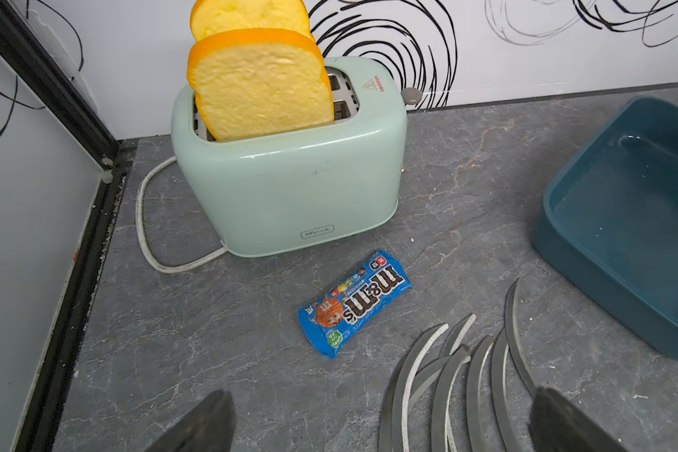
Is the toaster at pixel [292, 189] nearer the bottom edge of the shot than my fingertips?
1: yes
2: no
2
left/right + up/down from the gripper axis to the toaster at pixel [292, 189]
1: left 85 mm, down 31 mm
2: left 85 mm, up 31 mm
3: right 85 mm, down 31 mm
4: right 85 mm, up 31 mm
1
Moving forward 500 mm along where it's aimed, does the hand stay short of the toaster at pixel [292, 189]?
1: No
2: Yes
1
